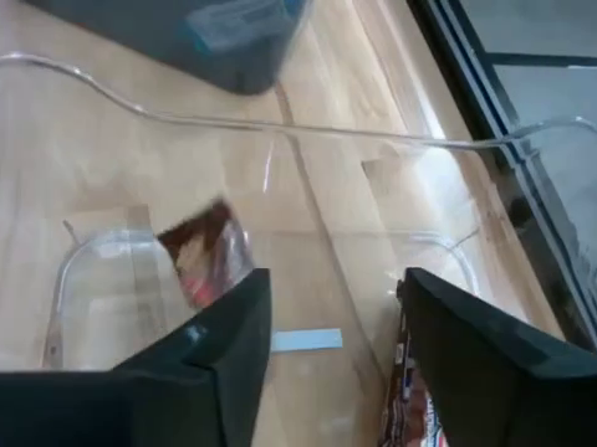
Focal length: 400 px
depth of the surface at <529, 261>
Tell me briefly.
Relative to the camera, the surface at <529, 261> sits at a depth of 26.3 centimeters.
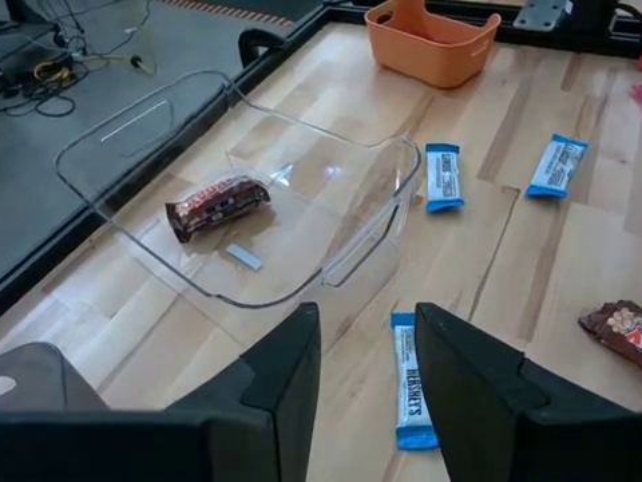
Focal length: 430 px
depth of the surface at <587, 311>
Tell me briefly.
Relative to the camera, the surface at <587, 311> sits at a depth of 31.3 centimeters.
